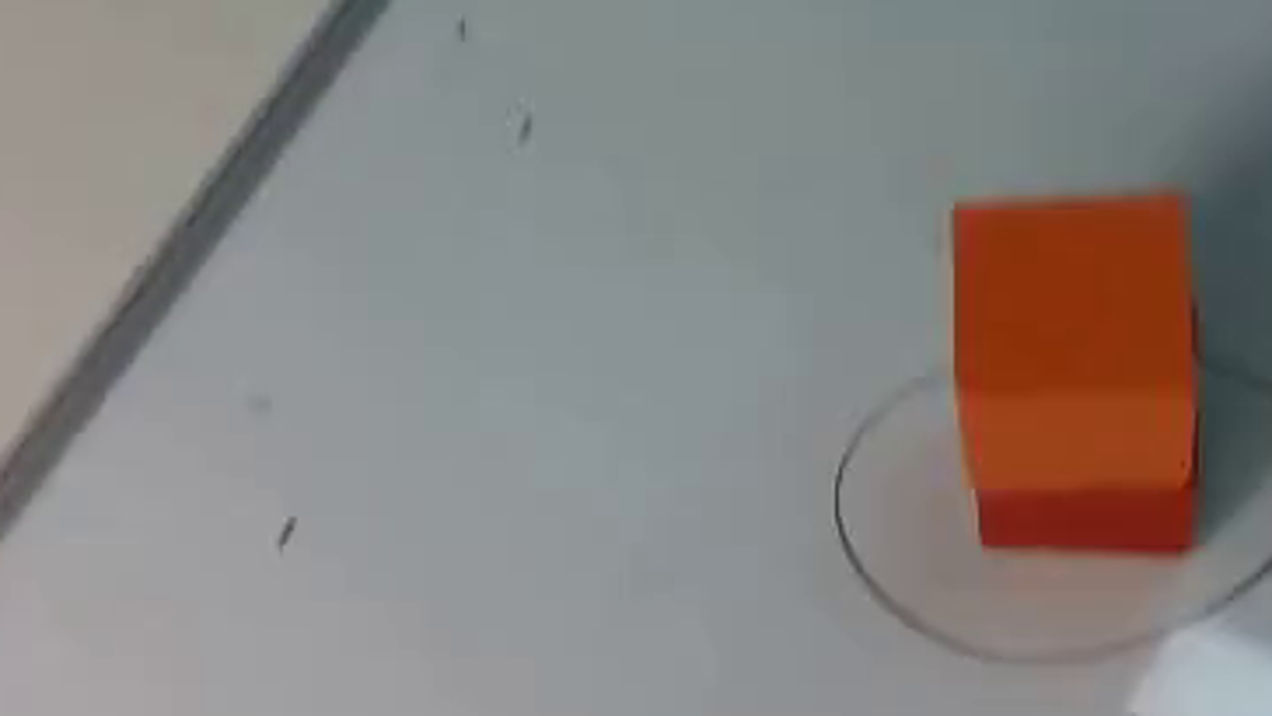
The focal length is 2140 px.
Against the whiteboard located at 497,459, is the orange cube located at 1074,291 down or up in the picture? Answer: up
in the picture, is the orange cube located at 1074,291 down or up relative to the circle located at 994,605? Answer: up
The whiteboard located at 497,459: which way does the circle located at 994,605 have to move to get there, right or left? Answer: left
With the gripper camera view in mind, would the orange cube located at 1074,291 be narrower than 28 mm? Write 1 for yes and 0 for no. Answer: 0
